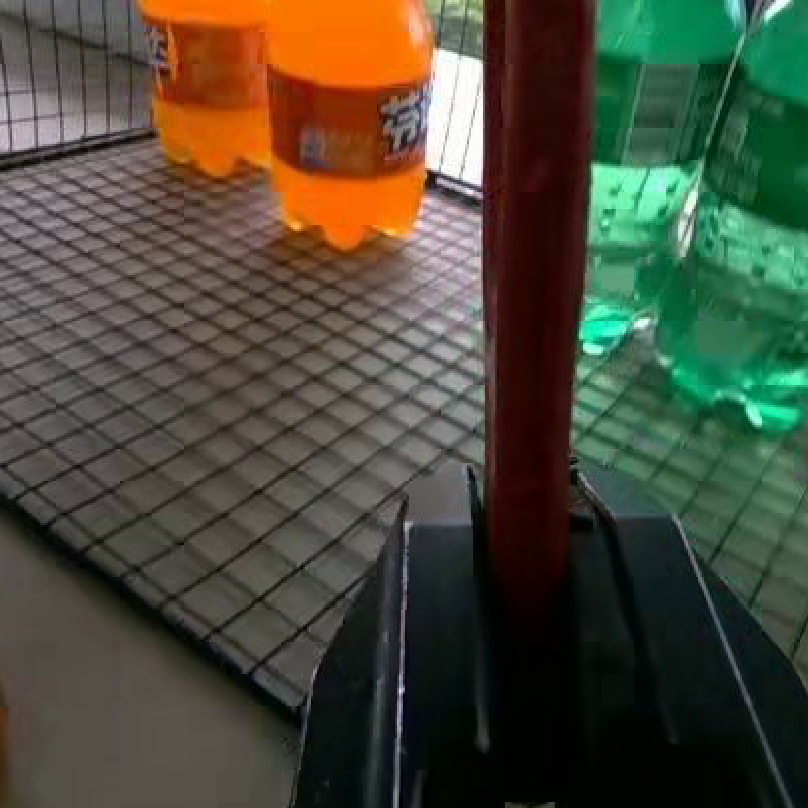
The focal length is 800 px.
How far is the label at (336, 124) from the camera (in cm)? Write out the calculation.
Physical size ~ 5.8 cm
Opposite edges: (272, 120), (426, 130)
Size in the image = sqrt((426 - 272)**2 + (130 - 120)**2) = 154 px
Distance from the camera = focal length * physical size / size in the image = 800 * 5.8 / 154 = 30.1 cm
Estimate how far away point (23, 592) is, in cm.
17.6
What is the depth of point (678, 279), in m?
0.261
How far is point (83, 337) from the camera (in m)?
0.260
